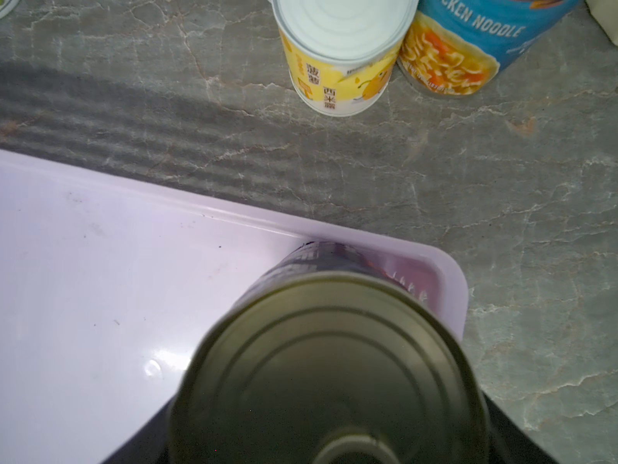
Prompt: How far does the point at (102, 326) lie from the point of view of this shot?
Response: about 20.0 cm

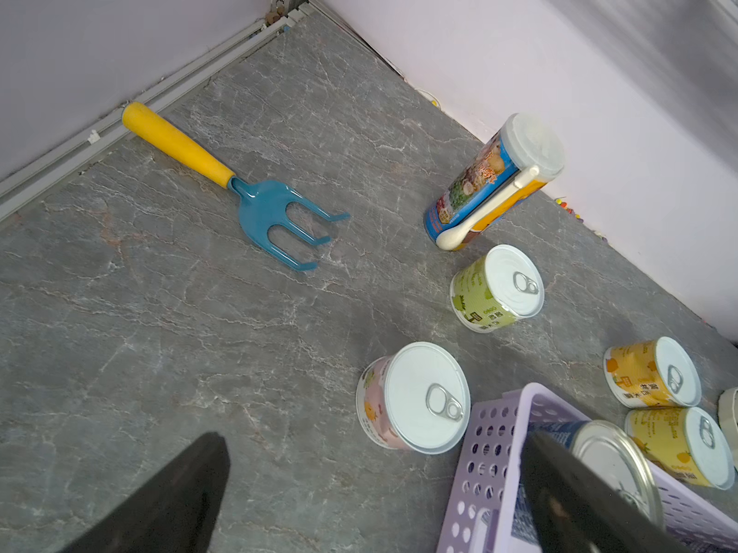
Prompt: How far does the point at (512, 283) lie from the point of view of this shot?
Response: about 31.9 cm

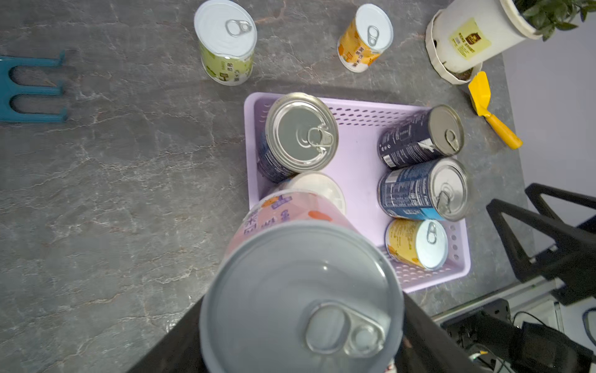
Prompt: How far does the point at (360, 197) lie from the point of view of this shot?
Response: about 37.7 cm

